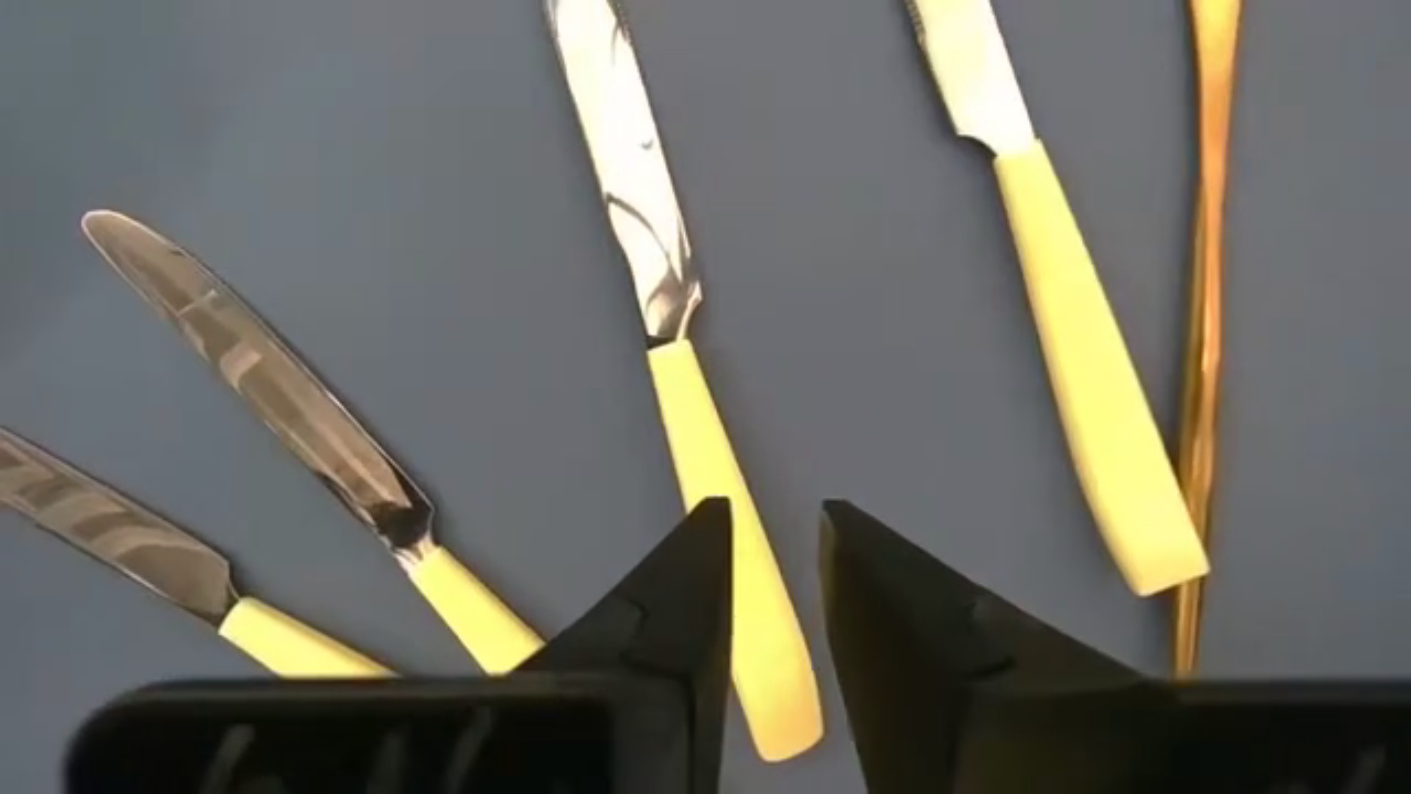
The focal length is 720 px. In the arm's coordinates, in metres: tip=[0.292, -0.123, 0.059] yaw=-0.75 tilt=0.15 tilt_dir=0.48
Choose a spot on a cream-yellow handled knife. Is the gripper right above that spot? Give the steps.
Cream-yellow handled knife: at (51, 492)
Where the gripper would land: (741, 428)
Gap right in the image: about -0.167 m
Gap up in the image: about -0.015 m
Image right, in the arm's axes = (cos(yaw), sin(yaw)) = (cos(-0.75), sin(-0.75)) = (0.732, -0.682)
Image up, in the arm's axes = (-sin(yaw), cos(yaw)) = (0.682, 0.732)
Move = gap right * image right + gap up * image up = -0.167 * (0.732, -0.682) + (-0.015) * (0.682, 0.732) = (-0.132, 0.103) m
Target = tip + move = (0.292, -0.123) + (-0.132, 0.103) = (0.160, -0.020) m
Length of the move = sqrt((-0.132)^2 + 0.103^2) = 0.167 m
Lined up (within 0.02 m)? 0.167 >= 0.02, so no
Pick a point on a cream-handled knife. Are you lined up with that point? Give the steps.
Cream-handled knife: at (1110, 426)
Where the gripper would land: (741, 428)
Gap right in the image: about 0.084 m
Gap up in the image: about 0.002 m
Image right, in the arm's axes = (cos(yaw), sin(yaw)) = (cos(-0.75), sin(-0.75)) = (0.732, -0.682)
Image up, in the arm's axes = (-sin(yaw), cos(yaw)) = (0.682, 0.732)
Move = gap right * image right + gap up * image up = 0.084 * (0.732, -0.682) + 0.002 * (0.682, 0.732) = (0.063, -0.056) m
Target = tip + move = (0.292, -0.123) + (0.063, -0.056) = (0.355, -0.179) m
Length of the move = sqrt(0.063^2 + (-0.056)^2) = 0.084 m
Lined up (within 0.02 m)? 0.084 >= 0.02, so no
